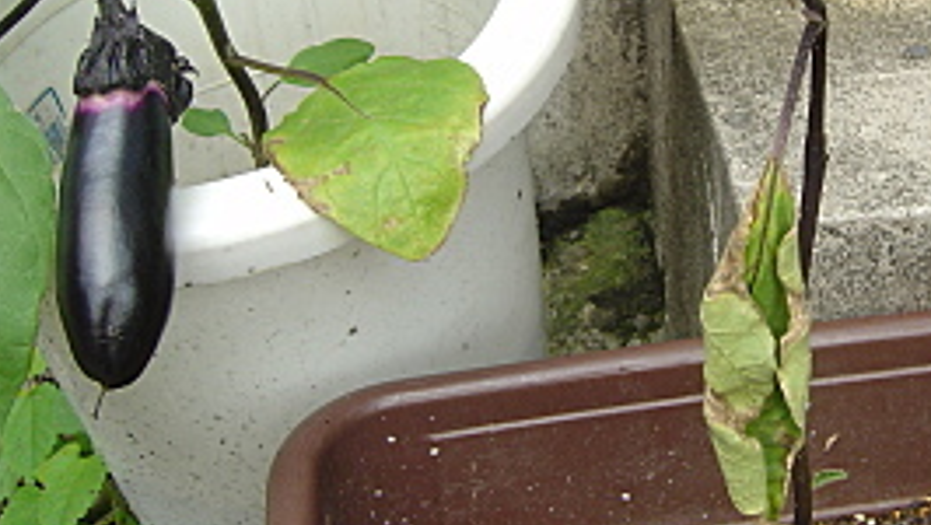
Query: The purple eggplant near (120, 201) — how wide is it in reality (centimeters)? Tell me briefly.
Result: In reality, the purple eggplant near (120, 201) is 4.0 cm wide.
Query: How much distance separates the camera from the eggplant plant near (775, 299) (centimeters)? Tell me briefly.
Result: From where the picture was taken, the eggplant plant near (775, 299) is about 99.8 cm away.
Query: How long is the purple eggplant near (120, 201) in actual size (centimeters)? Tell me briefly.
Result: At full length, the purple eggplant near (120, 201) measures close to 14.3 cm.
